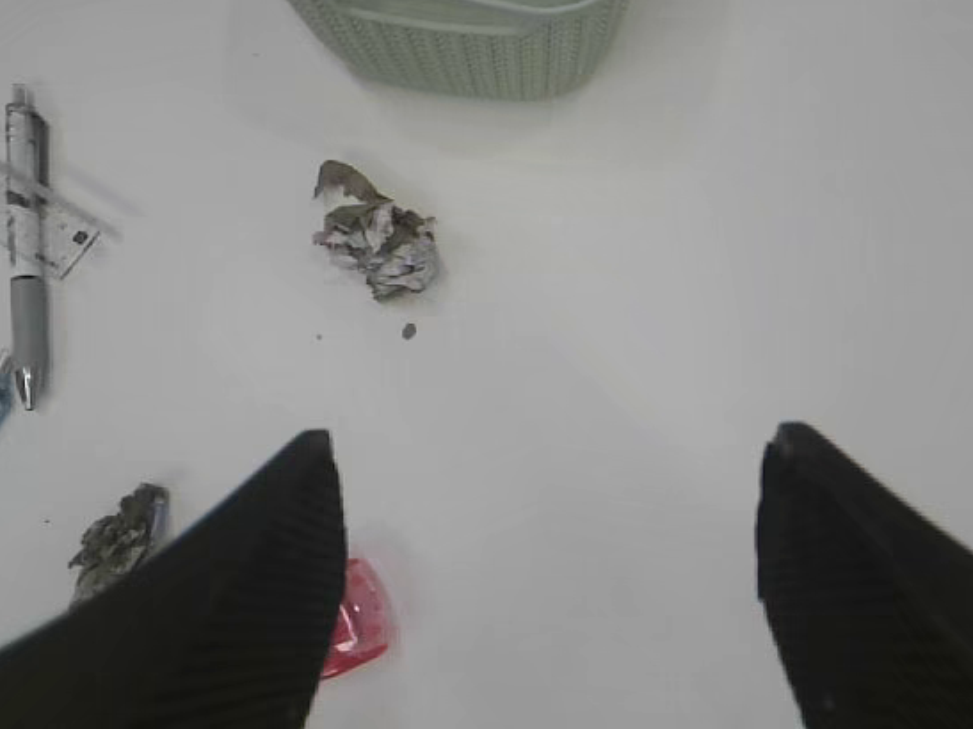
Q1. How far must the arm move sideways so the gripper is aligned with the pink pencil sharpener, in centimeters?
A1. left: 6.7

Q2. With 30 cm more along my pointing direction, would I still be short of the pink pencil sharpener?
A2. no

